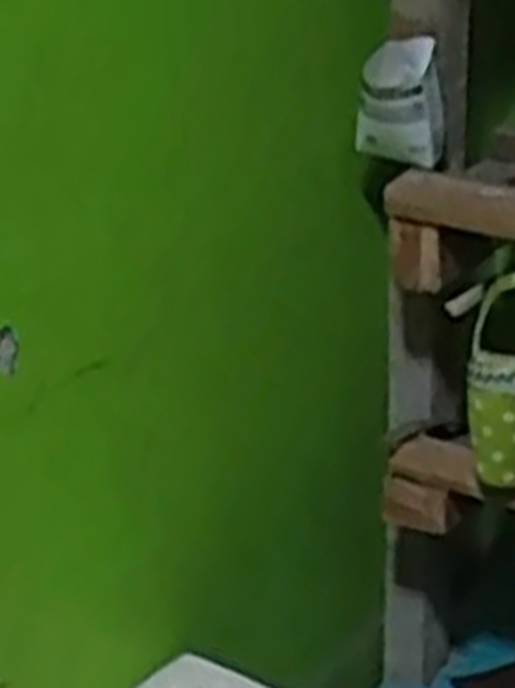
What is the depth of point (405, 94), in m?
0.90
